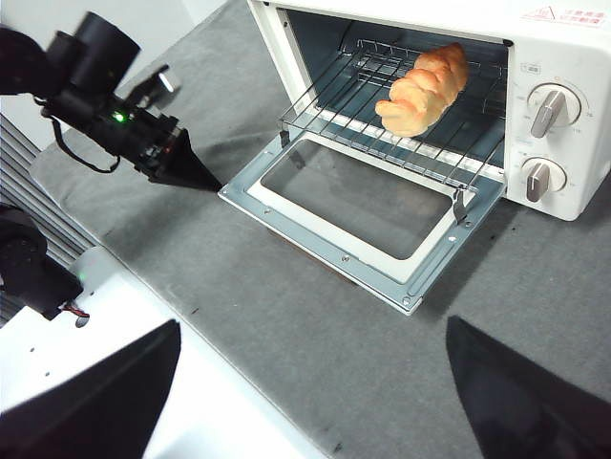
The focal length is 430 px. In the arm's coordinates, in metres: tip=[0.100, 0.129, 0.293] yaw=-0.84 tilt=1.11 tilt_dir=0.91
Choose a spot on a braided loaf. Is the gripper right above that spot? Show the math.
Braided loaf: at (425, 86)
Going straight down, the gripper lands: below the image
Offset right in the image ≈ 0.062 m
Offset up in the image ≈ 0.311 m
Image right, in the arm's axes = (cos(yaw), sin(yaw)) = (cos(-0.84), sin(-0.84)) = (0.667, -0.745)
Image up, in the arm's axes = (-sin(yaw), cos(yaw)) = (0.745, 0.667)
Move = offset right × image right + offset up × image up = 0.062 × (0.667, -0.745) + 0.311 × (0.745, 0.667) = (0.273, 0.161) m
Goal = tip + move = (0.100, 0.129) + (0.273, 0.161) = (0.373, 0.290) m
Length of the move = √(0.273² + 0.161²) = 0.317 m
Lined up (within 0.02 m)? 0.317 ≥ 0.02, so no
